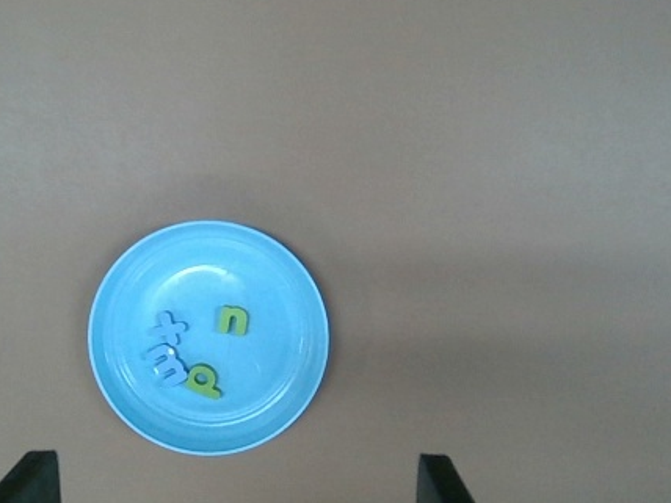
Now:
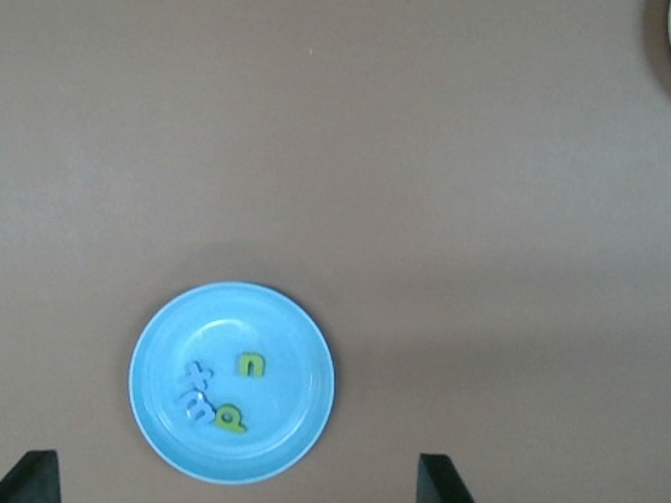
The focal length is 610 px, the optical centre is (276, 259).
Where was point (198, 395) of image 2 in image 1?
[168, 351]
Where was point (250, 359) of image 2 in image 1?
[232, 313]
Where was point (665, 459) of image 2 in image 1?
out of view
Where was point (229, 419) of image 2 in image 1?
[203, 380]
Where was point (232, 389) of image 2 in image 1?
[209, 346]
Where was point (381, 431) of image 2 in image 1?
[377, 408]
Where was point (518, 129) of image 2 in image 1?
[567, 69]
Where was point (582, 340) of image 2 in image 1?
[615, 321]
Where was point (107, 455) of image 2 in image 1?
[59, 412]
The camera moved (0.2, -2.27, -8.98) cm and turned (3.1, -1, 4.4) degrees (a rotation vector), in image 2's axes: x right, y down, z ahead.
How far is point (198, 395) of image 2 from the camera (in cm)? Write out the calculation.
In image 1: (168, 351)
Lens distortion: small
With the camera's turn undone = (168, 351) rotated by (-3.1, 1, -4.4) degrees = (187, 392)
Disparity in x = 187 - 198 = -11 px
Pixels from centre = 187 - 276 = -89 px
Depth = (focal length * move right - pixels from centre * move ahead) / disparity = (610 * 0.2 - (-89) * (-8.98)) / (-11) = (122 - 799.22) / (-11) = -677.22 / (-11) = 61.6 cm
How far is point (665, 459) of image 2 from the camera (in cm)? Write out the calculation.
In image 1: out of view, so can't triangulate
Depth ≈ 62.8 cm
